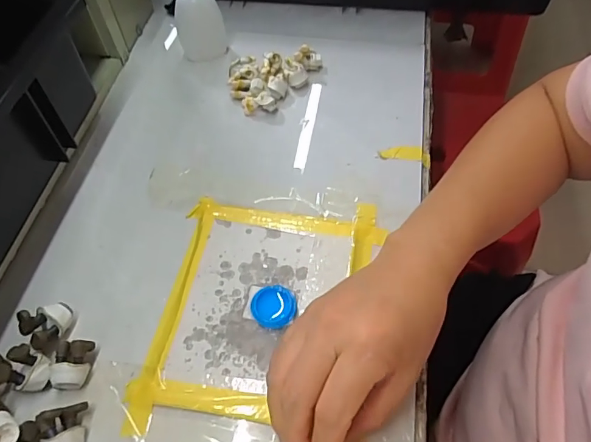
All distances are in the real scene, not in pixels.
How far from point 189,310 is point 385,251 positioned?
0.14m

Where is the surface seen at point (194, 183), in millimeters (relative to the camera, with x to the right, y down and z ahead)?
(-83, -31, 370)

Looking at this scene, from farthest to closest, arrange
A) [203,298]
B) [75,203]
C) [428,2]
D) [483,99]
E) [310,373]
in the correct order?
[483,99], [428,2], [75,203], [203,298], [310,373]

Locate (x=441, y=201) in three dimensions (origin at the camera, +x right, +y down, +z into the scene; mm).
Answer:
(102, -13, 314)

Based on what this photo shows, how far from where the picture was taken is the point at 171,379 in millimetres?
279

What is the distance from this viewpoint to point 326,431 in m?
0.21

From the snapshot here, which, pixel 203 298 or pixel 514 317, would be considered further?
pixel 514 317

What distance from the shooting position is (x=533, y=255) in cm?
54.8

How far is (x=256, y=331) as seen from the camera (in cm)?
29.5

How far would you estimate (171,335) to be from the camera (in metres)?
0.30

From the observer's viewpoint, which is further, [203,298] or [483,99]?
[483,99]

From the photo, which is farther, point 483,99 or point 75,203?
point 483,99

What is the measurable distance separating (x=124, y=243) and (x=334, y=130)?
0.20 meters

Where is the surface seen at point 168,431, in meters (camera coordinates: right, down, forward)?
(-0.075, 0.125, 0.266)

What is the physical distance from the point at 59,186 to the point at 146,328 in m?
0.16

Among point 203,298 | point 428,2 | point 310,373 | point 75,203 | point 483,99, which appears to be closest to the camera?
point 310,373

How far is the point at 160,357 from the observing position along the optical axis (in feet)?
0.94

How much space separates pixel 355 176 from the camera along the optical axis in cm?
37.0

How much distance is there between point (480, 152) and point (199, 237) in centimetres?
22.0

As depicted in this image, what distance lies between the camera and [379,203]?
355 millimetres

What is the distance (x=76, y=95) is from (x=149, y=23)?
15.0 cm

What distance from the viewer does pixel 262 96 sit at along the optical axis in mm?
403

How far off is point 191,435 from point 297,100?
0.967ft
